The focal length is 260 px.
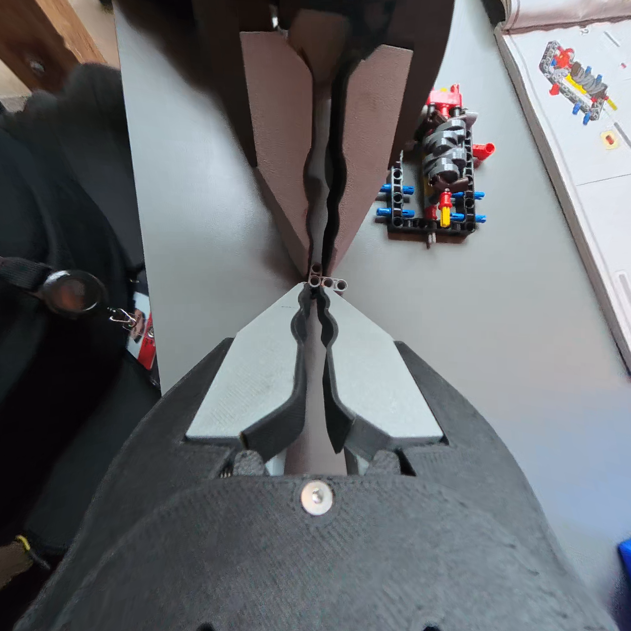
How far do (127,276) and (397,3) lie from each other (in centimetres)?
26.5

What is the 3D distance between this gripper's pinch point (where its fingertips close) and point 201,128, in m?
0.129

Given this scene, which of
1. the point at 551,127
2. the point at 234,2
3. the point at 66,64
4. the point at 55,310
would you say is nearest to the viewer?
the point at 234,2

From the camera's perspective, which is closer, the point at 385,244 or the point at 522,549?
the point at 522,549

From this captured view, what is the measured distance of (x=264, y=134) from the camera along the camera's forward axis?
0.350ft

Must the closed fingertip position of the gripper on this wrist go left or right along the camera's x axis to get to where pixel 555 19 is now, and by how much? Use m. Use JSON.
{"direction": "right", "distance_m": 0.180}

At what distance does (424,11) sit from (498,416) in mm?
197

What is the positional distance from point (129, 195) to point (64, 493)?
10.54 inches

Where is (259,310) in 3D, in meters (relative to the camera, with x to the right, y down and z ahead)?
(-0.033, -0.003, 0.157)

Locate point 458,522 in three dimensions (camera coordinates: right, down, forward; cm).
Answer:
(2.5, 3.6, 4.7)

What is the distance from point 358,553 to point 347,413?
0.030 metres

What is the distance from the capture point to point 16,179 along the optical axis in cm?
16.5

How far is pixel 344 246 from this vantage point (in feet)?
0.474

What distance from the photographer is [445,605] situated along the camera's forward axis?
38 mm

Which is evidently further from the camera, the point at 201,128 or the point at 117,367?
the point at 117,367

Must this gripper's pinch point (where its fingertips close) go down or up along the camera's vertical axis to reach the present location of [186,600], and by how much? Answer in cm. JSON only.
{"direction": "down", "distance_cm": 5.5}

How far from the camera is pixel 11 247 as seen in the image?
0.153 m

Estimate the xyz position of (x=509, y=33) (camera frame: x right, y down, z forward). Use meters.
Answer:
(0.146, -0.212, 0.199)

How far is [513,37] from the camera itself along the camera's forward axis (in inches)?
7.82

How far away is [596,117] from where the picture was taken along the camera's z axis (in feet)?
0.639

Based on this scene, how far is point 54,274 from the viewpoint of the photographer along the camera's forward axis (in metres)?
0.159

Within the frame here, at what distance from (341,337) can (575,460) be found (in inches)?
7.15

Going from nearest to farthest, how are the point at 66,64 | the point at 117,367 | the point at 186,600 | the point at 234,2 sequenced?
the point at 186,600
the point at 234,2
the point at 117,367
the point at 66,64

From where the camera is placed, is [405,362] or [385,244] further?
[385,244]

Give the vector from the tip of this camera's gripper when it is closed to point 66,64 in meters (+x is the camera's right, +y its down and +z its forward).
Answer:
(-0.690, -0.683, 0.582)

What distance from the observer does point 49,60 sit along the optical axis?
71.6cm

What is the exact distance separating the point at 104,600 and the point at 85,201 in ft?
0.945
